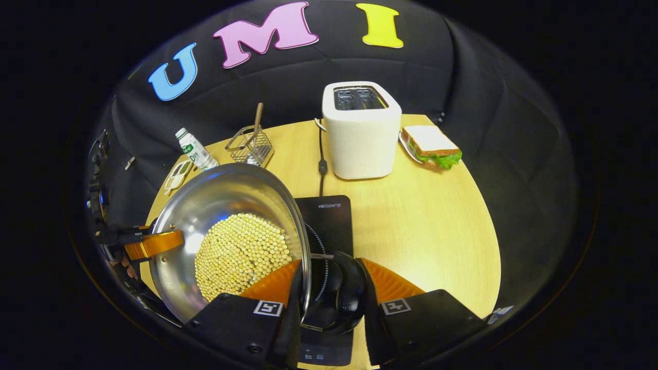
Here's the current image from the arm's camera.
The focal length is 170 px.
For this image, determine the depth of the white toaster @ x=361, y=131. Report lengths in centimetres. -> 22.6
For this image, determine the depth of the sandwich @ x=431, y=147. Report lengths in centimetres. -> 28.7
For this image, determine the depth of the spot at x=326, y=243. Report lengths in centimetres. -> 22.1
For this image, determine the depth of the spot at x=460, y=143. Report lengths in centimetres. -> 61.2
